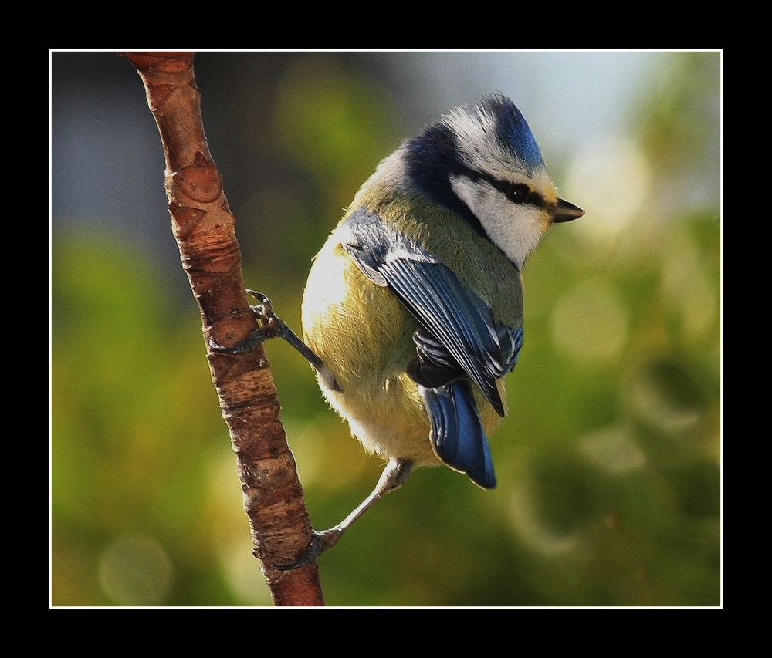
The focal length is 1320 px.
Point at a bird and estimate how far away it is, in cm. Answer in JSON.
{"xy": [428, 297], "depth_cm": 26.5}
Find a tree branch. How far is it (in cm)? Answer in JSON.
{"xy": [230, 326], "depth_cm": 24.6}
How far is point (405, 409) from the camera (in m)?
0.264
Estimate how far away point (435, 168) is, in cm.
29.7
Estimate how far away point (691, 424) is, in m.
0.281
